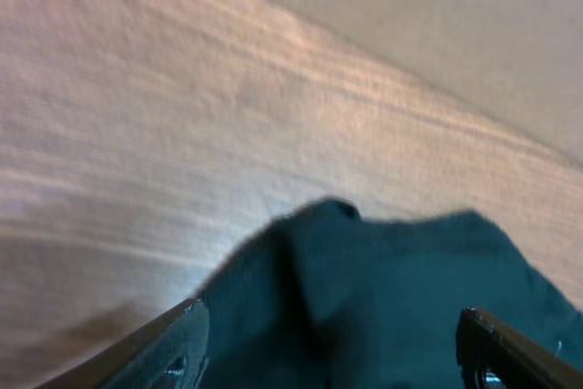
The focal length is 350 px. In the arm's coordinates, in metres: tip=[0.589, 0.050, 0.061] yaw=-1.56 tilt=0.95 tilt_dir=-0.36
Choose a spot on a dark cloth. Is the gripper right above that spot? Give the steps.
Dark cloth: at (338, 296)
Spot straight below the gripper: (263, 329)
Error right in the image ≈ 0.034 m
Error up in the image ≈ 0.016 m
Image right, in the arm's axes = (cos(yaw), sin(yaw)) = (cos(-1.56), sin(-1.56)) = (0.011, -1.000)
Image up, in the arm's axes = (-sin(yaw), cos(yaw)) = (1.000, 0.011)
Move = error right × image right + error up × image up = 0.034 × (0.011, -1.000) + 0.016 × (1.000, 0.011) = (0.016, -0.034) m
Target = tip + move = (0.589, 0.050) + (0.016, -0.034) = (0.605, 0.016) m
Distance to move = √(0.016² + (-0.034)²) = 0.038 m
Lined up (within 0.02 m)? 0.038 ≥ 0.02, so no
